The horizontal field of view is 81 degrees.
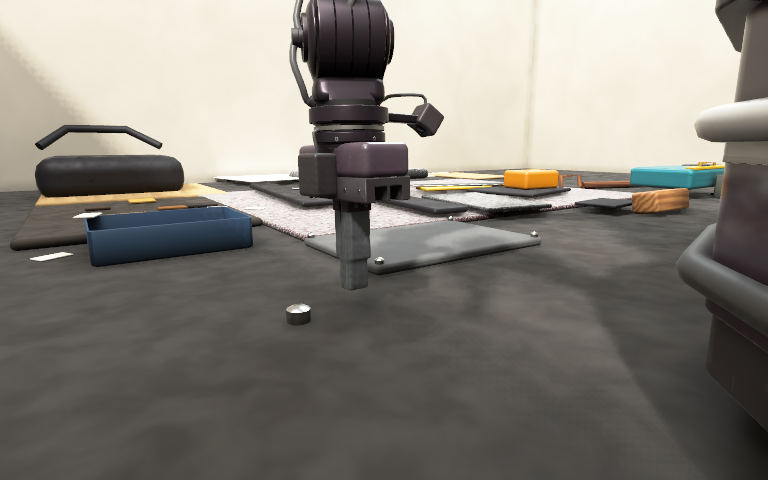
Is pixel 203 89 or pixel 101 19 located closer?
pixel 101 19

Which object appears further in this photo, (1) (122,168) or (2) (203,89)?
(2) (203,89)

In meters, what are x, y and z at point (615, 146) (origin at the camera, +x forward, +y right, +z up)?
(2.666, 1.362, 0.550)

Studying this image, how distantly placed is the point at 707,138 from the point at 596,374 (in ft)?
0.567

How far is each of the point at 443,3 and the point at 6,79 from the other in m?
2.090

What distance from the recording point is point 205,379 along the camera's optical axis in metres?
0.315

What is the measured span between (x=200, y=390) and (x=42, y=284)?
0.367 meters

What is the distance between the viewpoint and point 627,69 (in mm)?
2559

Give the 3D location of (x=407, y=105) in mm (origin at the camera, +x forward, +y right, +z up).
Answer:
(2560, 133, 760)

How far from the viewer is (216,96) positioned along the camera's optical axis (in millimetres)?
1988

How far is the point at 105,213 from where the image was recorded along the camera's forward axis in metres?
0.974

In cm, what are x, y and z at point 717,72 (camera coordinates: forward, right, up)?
(221.0, 162.7, 81.7)

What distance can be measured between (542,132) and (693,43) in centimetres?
96.0

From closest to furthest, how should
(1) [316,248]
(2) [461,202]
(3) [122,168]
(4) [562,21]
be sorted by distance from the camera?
(1) [316,248], (2) [461,202], (3) [122,168], (4) [562,21]

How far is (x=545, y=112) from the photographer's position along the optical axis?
3.029 m

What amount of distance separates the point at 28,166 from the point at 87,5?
2.086ft

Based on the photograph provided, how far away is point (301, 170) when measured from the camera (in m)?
0.387

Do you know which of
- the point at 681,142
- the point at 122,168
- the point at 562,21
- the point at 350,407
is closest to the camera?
the point at 350,407

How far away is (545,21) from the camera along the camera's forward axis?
295.1cm

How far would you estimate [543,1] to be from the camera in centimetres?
294.6

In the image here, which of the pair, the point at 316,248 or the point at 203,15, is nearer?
the point at 316,248

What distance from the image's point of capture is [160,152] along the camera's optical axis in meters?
1.901

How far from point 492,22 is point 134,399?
302.7 centimetres
